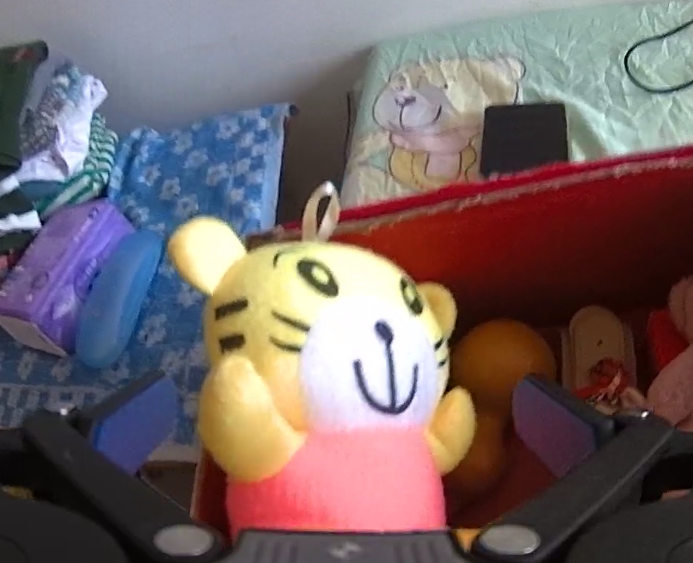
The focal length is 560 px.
(1) Point (528, 299) from point (40, 47), distance (mm)? Return JSON.
Solution: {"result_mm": 607}
(2) Does the camera see point (644, 175) at a greater distance than point (459, 84)? Return JSON.
Solution: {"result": false}
(3) Is point (528, 299) further back in the scene than point (408, 114)? Return JSON.
Solution: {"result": false}
